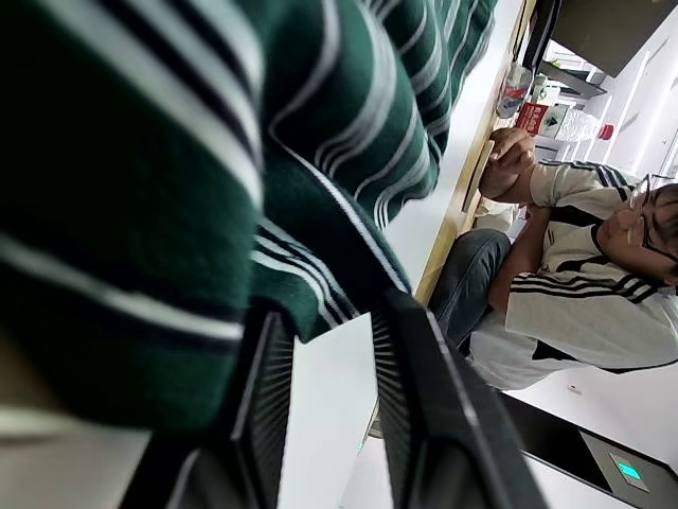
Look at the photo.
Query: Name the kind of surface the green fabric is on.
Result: a white tabletop
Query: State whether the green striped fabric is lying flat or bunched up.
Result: bunched up
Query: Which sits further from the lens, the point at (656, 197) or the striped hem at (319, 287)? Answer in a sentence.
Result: The point at (656, 197) is further away.
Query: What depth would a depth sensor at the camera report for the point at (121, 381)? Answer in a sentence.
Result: It's about 2.4 in away.
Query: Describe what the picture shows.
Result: A sideways close-up shows dark gripper jaws at a green fabric with white and dark stripes, while a person in glasses and a white top with black stripes sits in the background.
